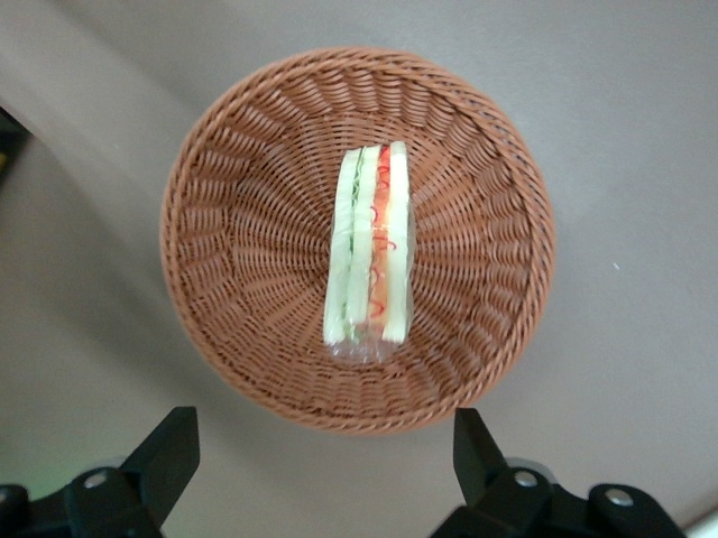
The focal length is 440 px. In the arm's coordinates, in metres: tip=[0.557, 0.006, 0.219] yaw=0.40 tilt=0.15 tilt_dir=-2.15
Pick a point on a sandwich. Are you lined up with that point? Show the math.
Sandwich: pixel (369, 258)
Spot straight below the gripper: (360, 324)
Error right in the picture ≈ 0.002 m
Error up in the picture ≈ 0.034 m
Picture right, in the arm's axes = (cos(yaw), sin(yaw)) = (cos(0.40), sin(0.40)) = (0.921, 0.389)
Picture up, in the arm's axes = (-sin(yaw), cos(yaw)) = (-0.389, 0.921)
Move = error right × picture right + error up × picture up = 0.002 × (0.921, 0.389) + 0.034 × (-0.389, 0.921) = (-0.011, 0.032) m
Target = tip + move = (0.557, 0.006) + (-0.011, 0.032) = (0.546, 0.038) m
Length of the move = √((-0.011)² + 0.032²) = 0.034 m
Lined up (within 0.02 m)? 0.034 ≥ 0.02, so no
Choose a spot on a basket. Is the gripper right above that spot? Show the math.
Basket: pixel (236, 269)
Spot straight below the gripper: (360, 324)
Error right in the picture ≈ -0.125 m
Error up in the picture ≈ 0.003 m
Picture right, in the arm's axes = (cos(yaw), sin(yaw)) = (cos(0.40), sin(0.40)) = (0.921, 0.389)
Picture up, in the arm's axes = (-sin(yaw), cos(yaw)) = (-0.389, 0.921)
Move = error right × picture right + error up × picture up = -0.125 × (0.921, 0.389) + 0.003 × (-0.389, 0.921) = (-0.116, -0.046) m
Target = tip + move = (0.557, 0.006) + (-0.116, -0.046) = (0.441, -0.040) m
Length of the move = √((-0.116)² + (-0.046)²) = 0.125 m
Lined up (within 0.02 m)? 0.125 ≥ 0.02, so no
